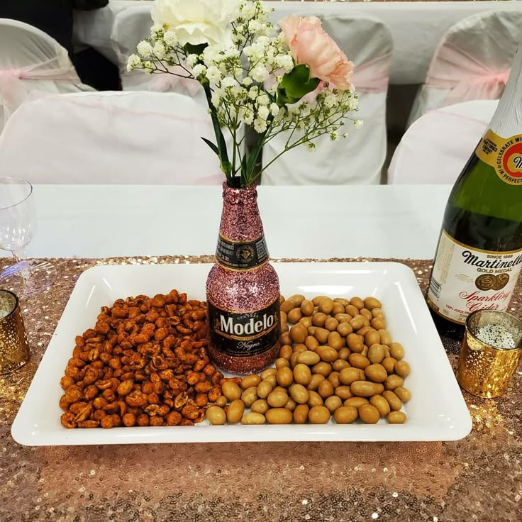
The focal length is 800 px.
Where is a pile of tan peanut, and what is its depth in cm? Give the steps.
Pixel: (323, 369)
Edge pixels: (207, 410), (398, 343)
Size in pixels = √((398 − 207)² + (410 − 343)²) = 202 px
Real size ≈ 19.2 cm
Distance = focal length × real size / size in pixels = 800 × 19.2 / 202 = 76.0 cm
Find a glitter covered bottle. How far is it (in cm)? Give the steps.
Pixel: (242, 289)
Edge pixels: (239, 189), (245, 373)
Size in pixels = √((245 − 239)² + (373 − 189)²) = 184 px
Real size ≈ 17.1 cm
Distance = focal length × real size / size in pixels = 800 × 17.1 / 184 = 74.3 cm
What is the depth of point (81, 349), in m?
0.781
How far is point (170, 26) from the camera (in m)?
0.612
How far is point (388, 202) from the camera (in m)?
1.071
